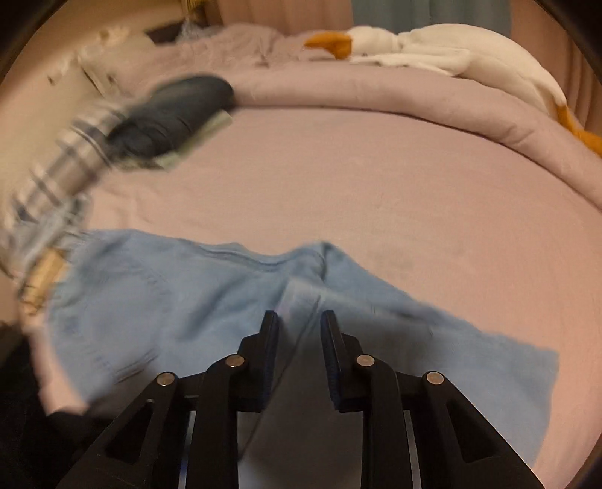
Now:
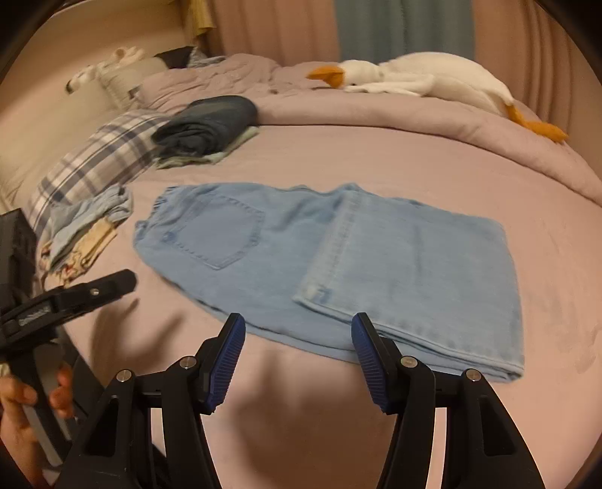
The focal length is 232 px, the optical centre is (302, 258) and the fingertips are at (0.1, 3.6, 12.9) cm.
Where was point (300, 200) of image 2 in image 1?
[224, 279]
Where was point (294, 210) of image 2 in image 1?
[211, 302]
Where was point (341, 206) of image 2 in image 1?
[284, 300]
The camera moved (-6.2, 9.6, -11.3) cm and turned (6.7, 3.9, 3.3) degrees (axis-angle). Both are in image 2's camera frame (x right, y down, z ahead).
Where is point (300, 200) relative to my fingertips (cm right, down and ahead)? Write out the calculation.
Same point in image 1: (224, 279)
Lens distortion: small
Without the rotation = (224, 279) rotated by (-6.7, -3.9, -3.3) degrees = (206, 313)
Shift in y = 313 − 200 = 113 px
Pixels from centre = 313 − 258 = 55 px
Depth = (focal length × move down − pixels from centre × move ahead) ÷ shift = (232 × 9.6 − 55 × (-11.3)) ÷ 113 = (2227.2 − (-621.5)) ÷ 113 = 2848.7 ÷ 113 = 25.2 cm
Right of the camera ≈ -0.2 cm
Down from the camera ≈ -6.5 cm
From the fingertips = (right, down, depth) − fingertips = (-0.2, -6.5, 25.2) − (0.1, 3.6, 12.9) = (-0.3, -10.1, 12.3) cm
Between the fingers? no
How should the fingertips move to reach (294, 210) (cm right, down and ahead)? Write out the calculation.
Same point in image 1: (211, 302)
Lens distortion: small
Without the rotation = (211, 302) rotated by (-6.7, -3.9, -3.3) degrees = (193, 339)
Shift in y = 339 − 210 = 129 px
Pixels from centre = 339 − 258 = 81 px
Depth = (focal length × move down − pixels from centre × move ahead) ÷ shift = (232 × 9.6 − 81 × (-11.3)) ÷ 129 = (2227.2 − (-915.3)) ÷ 129 = 3142.5 ÷ 129 = 24.4 cm
Right of the camera = (x − centre x) × depth ÷ focal length = (294 − 302) × 24.4 ÷ 232 = -0.8 cm
Down from the camera = (y − centre y) × depth ÷ focal length = (210 − 258) × 24.4 ÷ 232 = -5.0 cm
From the fingertips = (right, down, depth) − fingertips = (-0.8, -5.0, 24.4) − (0.1, 3.6, 12.9) = (-0.9, -8.6, 11.5) cm
Between the fingers? no
